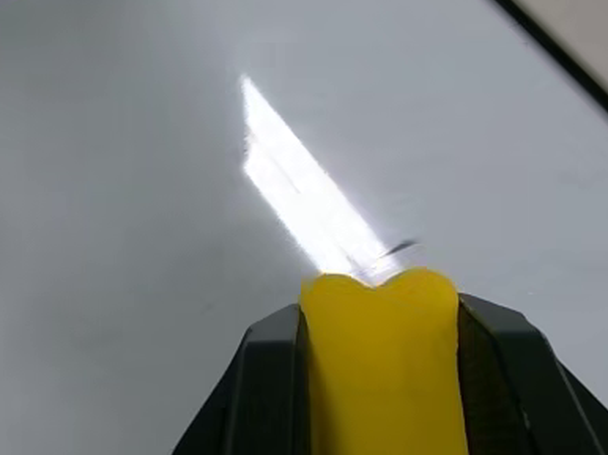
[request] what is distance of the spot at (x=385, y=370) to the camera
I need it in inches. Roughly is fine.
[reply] 4 in
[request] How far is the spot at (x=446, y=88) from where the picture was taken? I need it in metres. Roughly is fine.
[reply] 0.13 m
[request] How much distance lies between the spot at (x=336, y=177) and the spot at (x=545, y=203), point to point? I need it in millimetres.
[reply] 41 mm
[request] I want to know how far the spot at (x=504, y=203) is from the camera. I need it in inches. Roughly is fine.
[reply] 5 in
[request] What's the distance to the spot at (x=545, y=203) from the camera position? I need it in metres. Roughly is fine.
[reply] 0.12 m
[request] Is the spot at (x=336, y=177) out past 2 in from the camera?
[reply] yep
